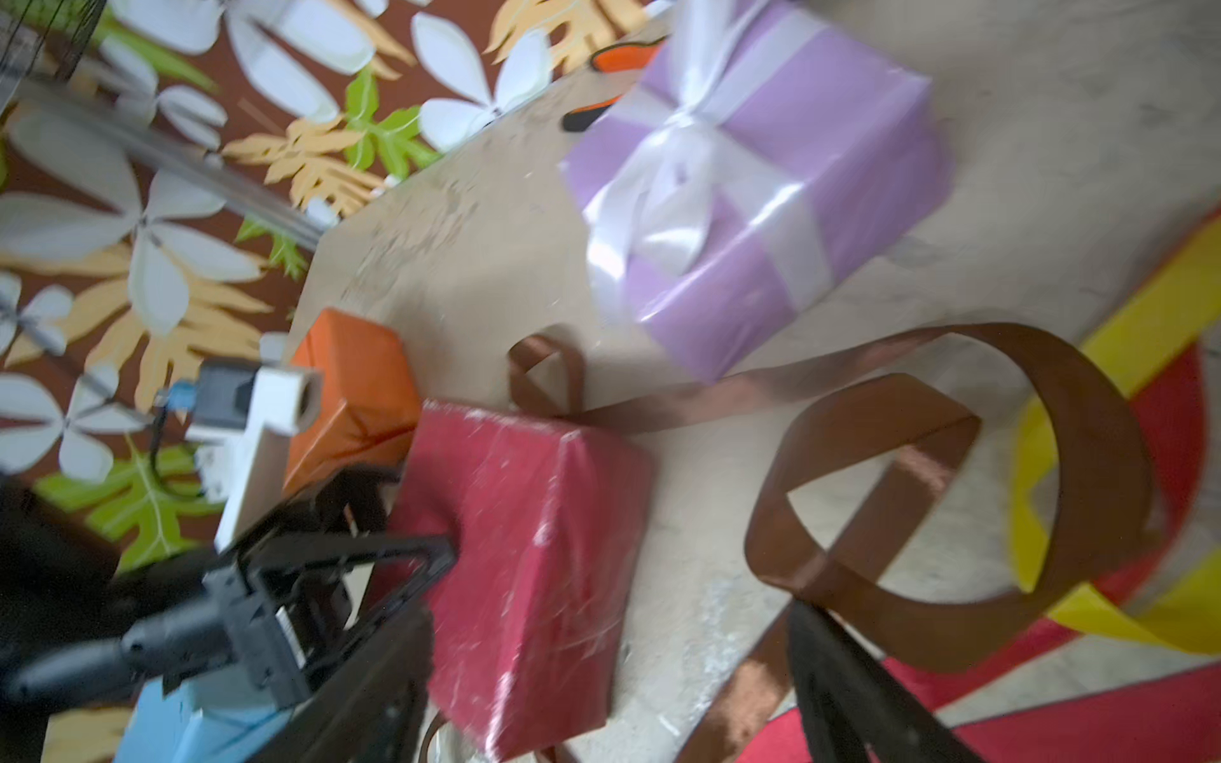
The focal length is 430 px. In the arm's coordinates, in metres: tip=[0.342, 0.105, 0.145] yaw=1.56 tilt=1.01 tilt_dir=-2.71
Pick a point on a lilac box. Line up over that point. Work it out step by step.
Lilac box: at (837, 120)
Spot straight below the gripper: (775, 602)
Offset right in the picture ≈ 0.067 m
Offset up in the picture ≈ 0.157 m
Picture right, in the arm's axes = (cos(yaw), sin(yaw)) = (cos(1.56), sin(1.56)) = (0.011, 1.000)
Picture up, in the arm's axes = (-sin(yaw), cos(yaw)) = (-1.000, 0.011)
Move = offset right × picture right + offset up × picture up = 0.067 × (0.011, 1.000) + 0.157 × (-1.000, 0.011) = (-0.156, 0.069) m
Goal = tip + move = (0.342, 0.105) + (-0.156, 0.069) = (0.186, 0.174) m
Distance to move = √((-0.156)² + 0.069²) = 0.171 m
Lined up already (within 0.02 m)? 0.171 ≥ 0.02, so no
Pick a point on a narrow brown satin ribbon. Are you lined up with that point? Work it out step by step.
Narrow brown satin ribbon: at (989, 621)
Spot straight below the gripper: (775, 602)
Offset right in the picture ≈ 0.075 m
Offset up in the picture ≈ -0.003 m
Picture right, in the arm's axes = (cos(yaw), sin(yaw)) = (cos(1.56), sin(1.56)) = (0.011, 1.000)
Picture up, in the arm's axes = (-sin(yaw), cos(yaw)) = (-1.000, 0.011)
Move = offset right × picture right + offset up × picture up = 0.075 × (0.011, 1.000) + (-0.003) × (-1.000, 0.011) = (0.004, 0.075) m
Goal = tip + move = (0.342, 0.105) + (0.004, 0.075) = (0.346, 0.180) m
Distance to move = √(0.004² + 0.075²) = 0.075 m
Lined up (within 0.02 m)? 0.075 ≥ 0.02, so no
